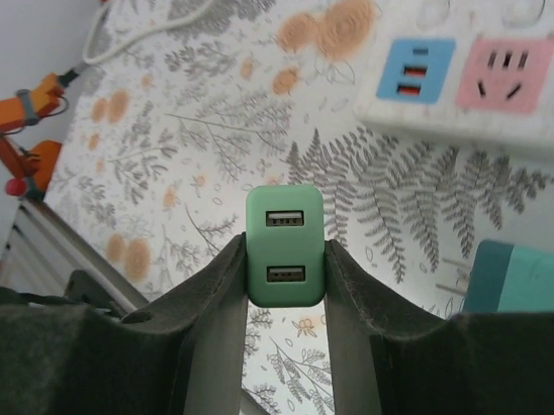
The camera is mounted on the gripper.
Depth of the surface at (291,329) from the viewer?
Answer:
Approximately 255 mm.
Is the green plug seen at (284,221) or is the surface at (249,410) the farther one from the camera?
Answer:
The green plug seen at (284,221).
Taking depth into account, what's the distance between the white power strip seen at (492,68) and the green plug seen at (284,221)?
Answer:
Approximately 124 mm.
how far is the surface at (291,329) from the surface at (446,32) in real life
Answer:
Approximately 192 mm.
depth from camera for the white power strip seen at (492,68)
Answer:
Approximately 174 mm.
the surface at (93,11) further from lens than the surface at (224,2)
Return a boolean.
Answer:
True
